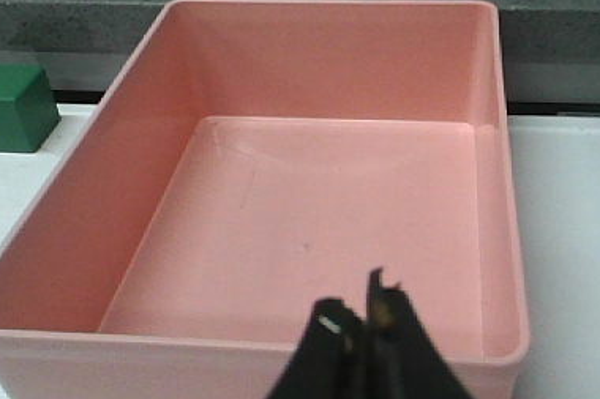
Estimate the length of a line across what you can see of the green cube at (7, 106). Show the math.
Actual span ≈ 6.6 cm
Endpoints: (7, 65), (7, 150)
Span in pixels = 150 − 65 = 85 px
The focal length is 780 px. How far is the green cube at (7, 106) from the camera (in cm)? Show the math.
Distance from the camera = focal length × actual span ÷ span in pixels = 780 × 6.6 ÷ 85 = 60.6 cm
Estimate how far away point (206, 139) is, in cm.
59.5
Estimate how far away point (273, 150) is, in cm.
58.1
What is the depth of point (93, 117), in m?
0.447
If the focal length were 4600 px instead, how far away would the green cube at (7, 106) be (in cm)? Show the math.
Distance from the camera = focal length × actual span ÷ span in pixels = 4600 × 6.6 ÷ 85 = 357.2 cm
